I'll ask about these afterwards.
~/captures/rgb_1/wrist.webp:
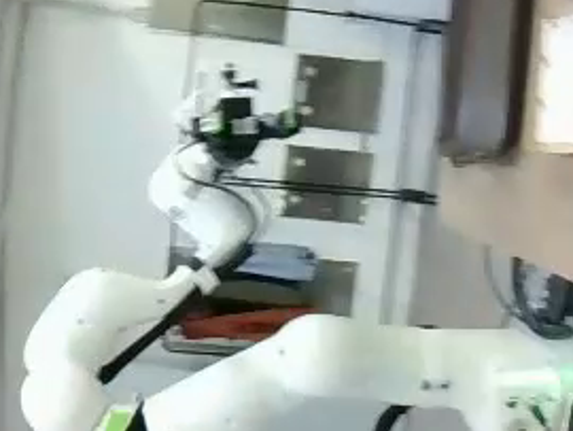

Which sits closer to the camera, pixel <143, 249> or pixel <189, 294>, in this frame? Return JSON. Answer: {"estimate": "pixel <189, 294>"}
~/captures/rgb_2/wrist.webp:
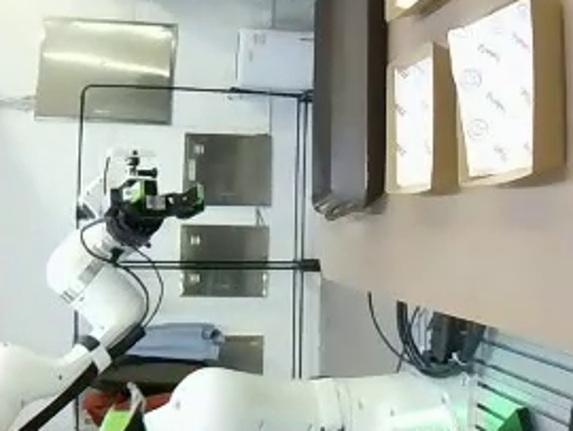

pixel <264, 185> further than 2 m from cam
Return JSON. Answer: {"estimate": true}
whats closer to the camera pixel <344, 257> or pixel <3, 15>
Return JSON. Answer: {"estimate": "pixel <344, 257>"}
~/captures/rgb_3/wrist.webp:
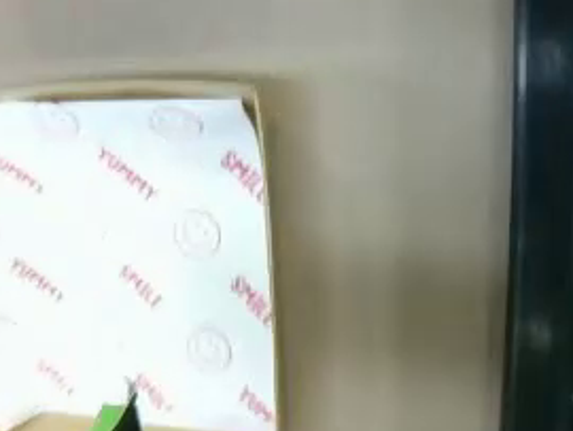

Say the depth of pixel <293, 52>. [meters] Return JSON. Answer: {"estimate_m": 0.25}
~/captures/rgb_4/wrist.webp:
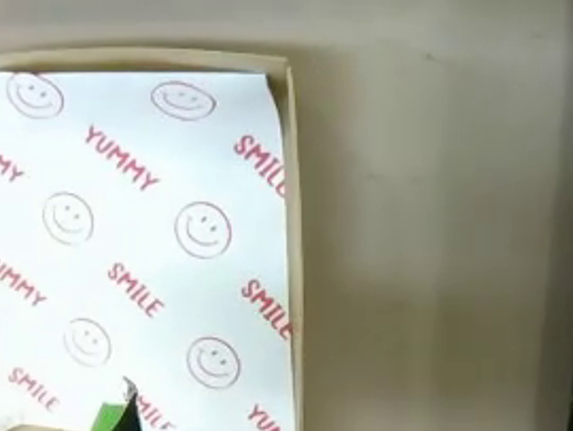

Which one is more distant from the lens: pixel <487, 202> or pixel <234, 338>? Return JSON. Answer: {"estimate": "pixel <234, 338>"}
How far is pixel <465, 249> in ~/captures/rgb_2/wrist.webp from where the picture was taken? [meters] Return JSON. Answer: {"estimate_m": 0.71}
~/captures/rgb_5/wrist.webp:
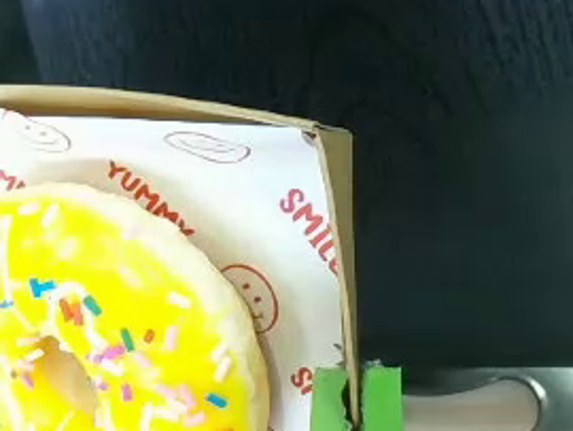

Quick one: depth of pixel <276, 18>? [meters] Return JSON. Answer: {"estimate_m": 0.24}
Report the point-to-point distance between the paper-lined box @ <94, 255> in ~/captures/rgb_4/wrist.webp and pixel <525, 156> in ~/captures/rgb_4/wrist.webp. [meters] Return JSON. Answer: {"estimate_m": 0.14}
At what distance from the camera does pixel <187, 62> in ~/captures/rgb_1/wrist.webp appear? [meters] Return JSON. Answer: {"estimate_m": 4.24}
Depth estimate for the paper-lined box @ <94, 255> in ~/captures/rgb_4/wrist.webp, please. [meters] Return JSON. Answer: {"estimate_m": 0.25}
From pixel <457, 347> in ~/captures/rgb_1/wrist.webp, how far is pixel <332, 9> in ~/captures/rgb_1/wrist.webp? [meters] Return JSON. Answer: {"estimate_m": 3.54}
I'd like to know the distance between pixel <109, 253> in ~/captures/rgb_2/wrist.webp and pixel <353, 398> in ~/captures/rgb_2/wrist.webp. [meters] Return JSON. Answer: {"estimate_m": 0.45}
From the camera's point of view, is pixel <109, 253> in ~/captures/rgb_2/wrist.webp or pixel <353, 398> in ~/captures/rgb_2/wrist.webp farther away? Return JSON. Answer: {"estimate": "pixel <109, 253> in ~/captures/rgb_2/wrist.webp"}
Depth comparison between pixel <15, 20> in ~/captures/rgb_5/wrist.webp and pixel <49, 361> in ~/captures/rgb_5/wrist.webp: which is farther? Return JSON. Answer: {"estimate": "pixel <15, 20> in ~/captures/rgb_5/wrist.webp"}
